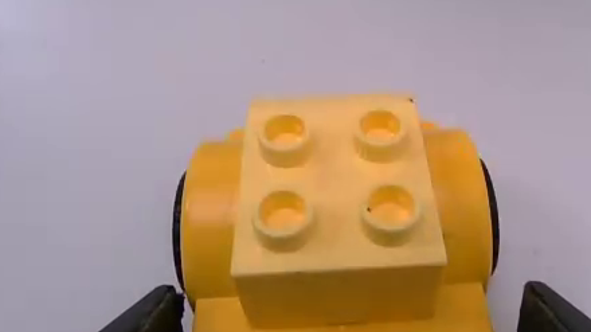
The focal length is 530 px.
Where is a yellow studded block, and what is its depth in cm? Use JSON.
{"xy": [340, 239], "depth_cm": 7.7}
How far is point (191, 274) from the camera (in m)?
0.089
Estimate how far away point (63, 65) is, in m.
0.160
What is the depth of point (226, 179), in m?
0.093
